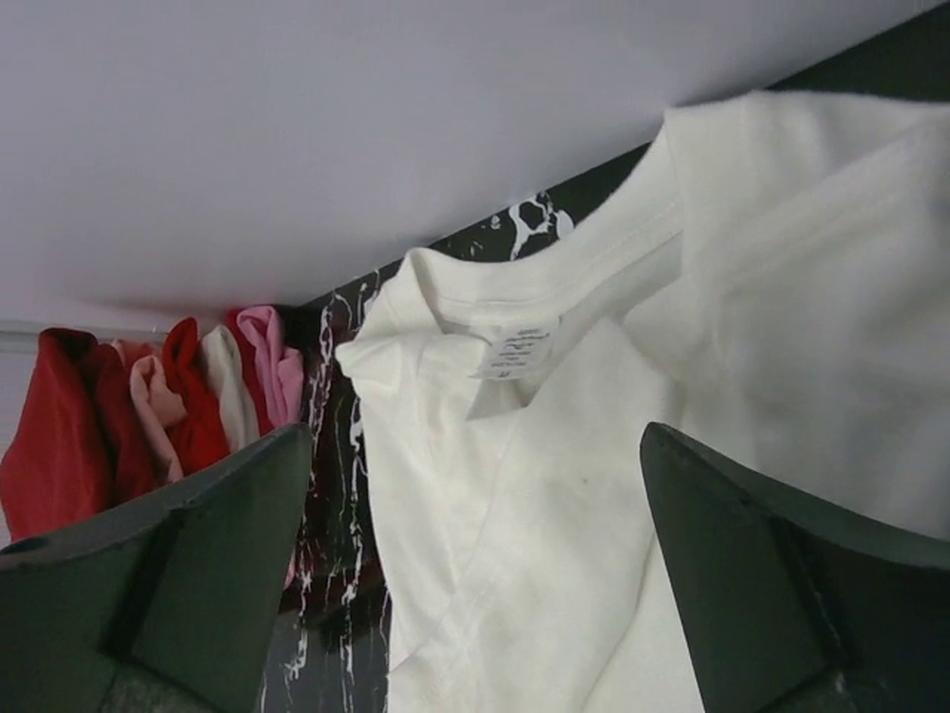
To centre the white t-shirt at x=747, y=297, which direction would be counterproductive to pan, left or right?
Left
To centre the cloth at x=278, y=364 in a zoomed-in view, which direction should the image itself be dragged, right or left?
Right
